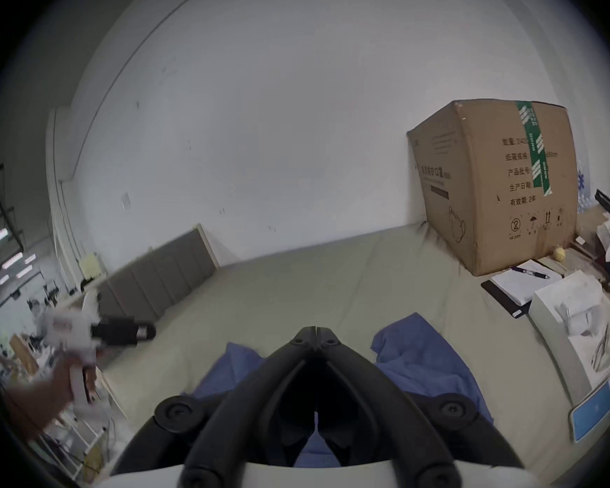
Of the surface at column 311, row 251 and the surface at column 289, row 330, which sits deeper in the scene? Tell me briefly. Answer: The surface at column 311, row 251 lies farther out.
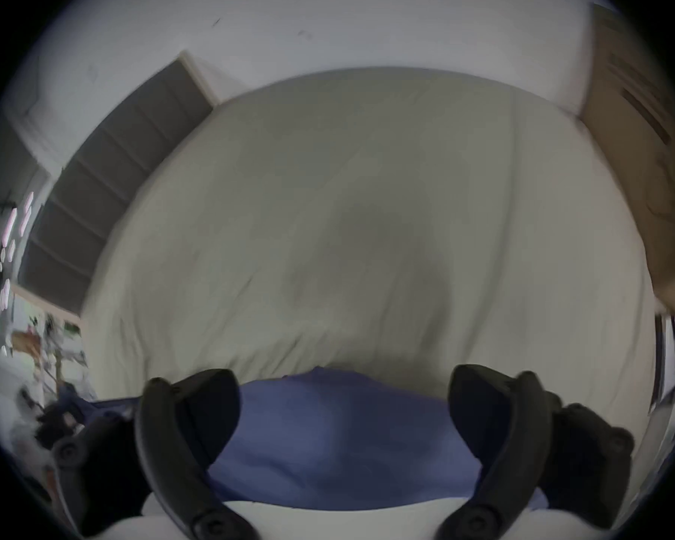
Of the surface at column 290, row 266 and the surface at column 436, row 107, which sits deeper in the scene? Tell me briefly. Answer: The surface at column 436, row 107 lies farther out.
